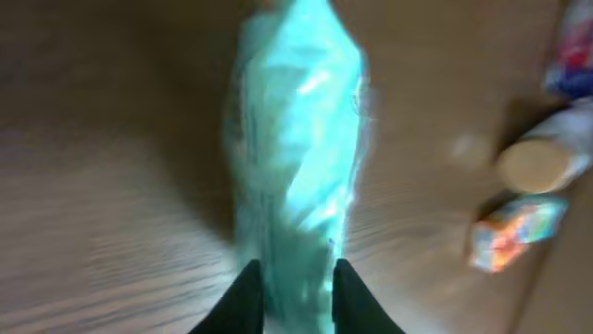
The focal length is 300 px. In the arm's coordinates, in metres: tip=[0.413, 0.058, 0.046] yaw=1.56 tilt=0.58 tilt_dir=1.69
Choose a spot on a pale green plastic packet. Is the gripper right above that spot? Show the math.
Pale green plastic packet: at (293, 125)
Going straight down, the gripper lands at: (293, 276)
Error right in the image ~ 0.008 m
Error up in the image ~ 0.045 m
Image right, in the arm's axes = (cos(yaw), sin(yaw)) = (cos(1.56), sin(1.56)) = (0.011, 1.000)
Image up, in the arm's axes = (-sin(yaw), cos(yaw)) = (-1.000, 0.011)
Move = error right * image right + error up * image up = 0.008 * (0.011, 1.000) + 0.045 * (-1.000, 0.011) = (-0.045, 0.008) m
New position = tip + move = (0.413, 0.058) + (-0.045, 0.008) = (0.368, 0.066) m
Length of the move = sqrt((-0.045)**2 + 0.008**2) = 0.046 m
Lined up (within 0.02 m)? 0.046 >= 0.02, so no
